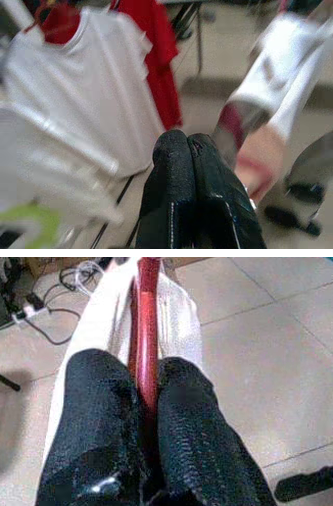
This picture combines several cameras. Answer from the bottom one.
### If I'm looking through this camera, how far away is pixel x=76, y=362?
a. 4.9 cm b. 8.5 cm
b. 8.5 cm

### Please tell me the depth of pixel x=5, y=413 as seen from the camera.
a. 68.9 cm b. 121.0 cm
b. 121.0 cm

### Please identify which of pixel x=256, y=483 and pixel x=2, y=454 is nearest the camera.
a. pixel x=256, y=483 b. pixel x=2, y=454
a. pixel x=256, y=483

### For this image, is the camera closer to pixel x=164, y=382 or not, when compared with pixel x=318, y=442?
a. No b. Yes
b. Yes

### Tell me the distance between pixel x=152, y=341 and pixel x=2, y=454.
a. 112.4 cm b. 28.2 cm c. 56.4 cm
a. 112.4 cm

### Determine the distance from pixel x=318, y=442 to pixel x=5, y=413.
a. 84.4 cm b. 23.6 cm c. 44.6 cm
a. 84.4 cm

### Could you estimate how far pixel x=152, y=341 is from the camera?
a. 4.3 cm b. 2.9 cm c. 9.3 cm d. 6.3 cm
c. 9.3 cm

